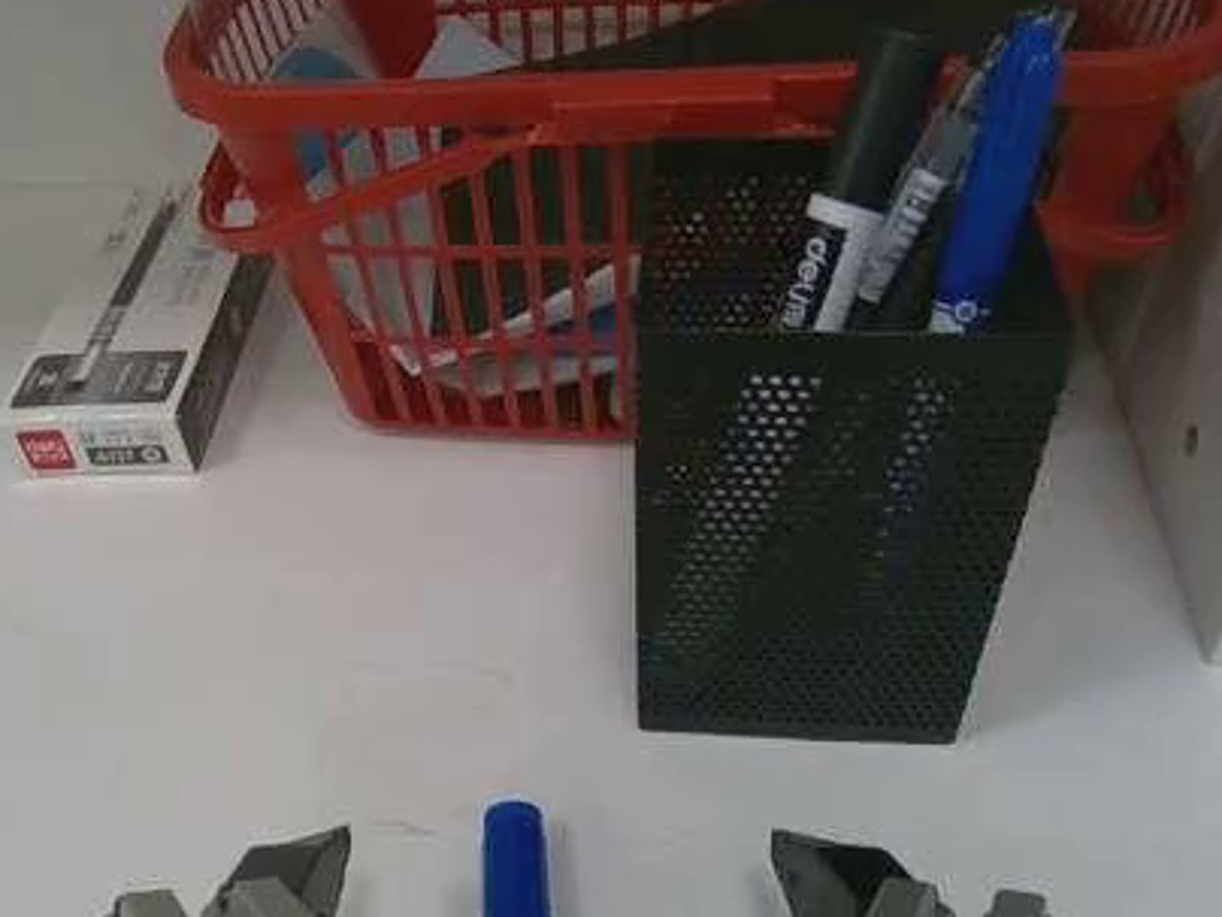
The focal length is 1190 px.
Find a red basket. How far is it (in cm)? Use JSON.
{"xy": [464, 158], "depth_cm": 26.4}
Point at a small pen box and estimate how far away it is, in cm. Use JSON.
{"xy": [146, 355], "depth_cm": 36.5}
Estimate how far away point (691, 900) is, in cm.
24.6
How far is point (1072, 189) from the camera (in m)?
0.265
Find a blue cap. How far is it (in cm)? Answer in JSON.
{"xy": [512, 882], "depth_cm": 23.5}
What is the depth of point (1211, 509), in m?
0.276
